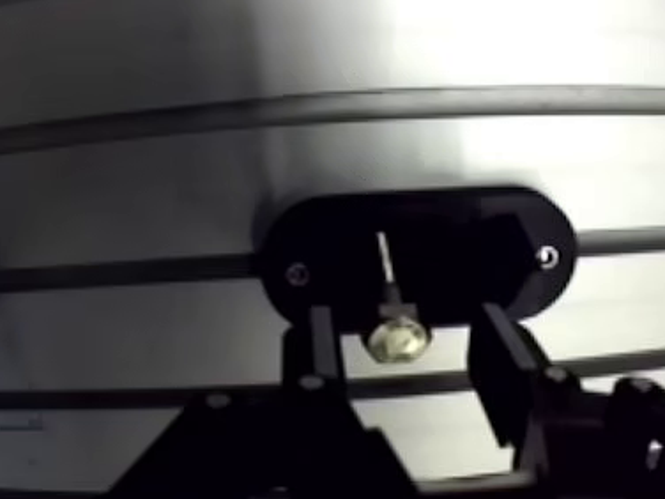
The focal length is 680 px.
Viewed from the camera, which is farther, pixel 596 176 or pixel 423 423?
pixel 423 423

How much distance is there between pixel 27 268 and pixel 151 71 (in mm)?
86

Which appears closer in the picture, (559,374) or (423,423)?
(559,374)

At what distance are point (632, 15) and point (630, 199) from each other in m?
0.06

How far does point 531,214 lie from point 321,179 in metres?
0.07

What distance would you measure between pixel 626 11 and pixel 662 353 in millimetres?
135

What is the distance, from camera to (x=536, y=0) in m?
0.20

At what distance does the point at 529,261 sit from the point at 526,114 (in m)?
0.05

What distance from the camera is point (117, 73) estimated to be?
0.20 meters

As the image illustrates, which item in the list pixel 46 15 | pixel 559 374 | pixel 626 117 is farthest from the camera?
pixel 626 117

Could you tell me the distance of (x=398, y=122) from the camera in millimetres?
209

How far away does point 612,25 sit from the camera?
0.20 meters

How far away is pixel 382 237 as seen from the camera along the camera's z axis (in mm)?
208

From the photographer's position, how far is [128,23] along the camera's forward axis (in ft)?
0.64

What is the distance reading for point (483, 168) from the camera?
0.705ft

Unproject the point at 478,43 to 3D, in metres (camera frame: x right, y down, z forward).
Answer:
(0.046, -0.064, 0.201)

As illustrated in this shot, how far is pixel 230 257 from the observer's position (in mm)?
228

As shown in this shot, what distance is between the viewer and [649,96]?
0.705 ft

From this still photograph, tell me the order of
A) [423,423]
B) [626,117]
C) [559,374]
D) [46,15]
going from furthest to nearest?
[423,423] → [626,117] → [46,15] → [559,374]

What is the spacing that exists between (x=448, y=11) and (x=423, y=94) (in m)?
0.03

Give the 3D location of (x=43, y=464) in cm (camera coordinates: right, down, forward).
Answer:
(-11.7, 8.8, 24.9)

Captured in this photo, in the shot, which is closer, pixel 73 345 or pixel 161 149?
pixel 161 149

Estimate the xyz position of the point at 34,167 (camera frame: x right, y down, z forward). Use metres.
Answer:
(-0.098, -0.028, 0.208)
